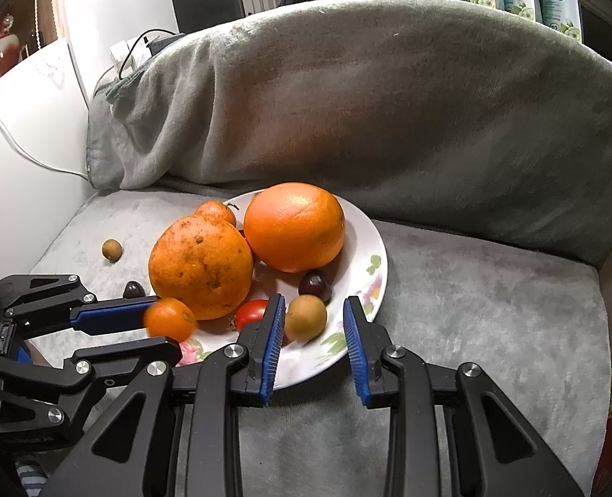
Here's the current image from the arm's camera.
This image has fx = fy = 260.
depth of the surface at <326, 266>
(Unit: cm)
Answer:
Looks like 19.3 centimetres.
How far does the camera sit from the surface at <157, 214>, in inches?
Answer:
Close to 12.0 inches.
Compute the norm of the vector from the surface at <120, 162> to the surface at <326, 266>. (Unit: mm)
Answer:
Best guess: 420 millimetres.
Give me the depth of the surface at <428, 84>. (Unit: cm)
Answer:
About 13.0 centimetres from the camera.
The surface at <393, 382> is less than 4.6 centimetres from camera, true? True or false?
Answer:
False
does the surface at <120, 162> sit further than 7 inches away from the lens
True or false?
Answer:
True
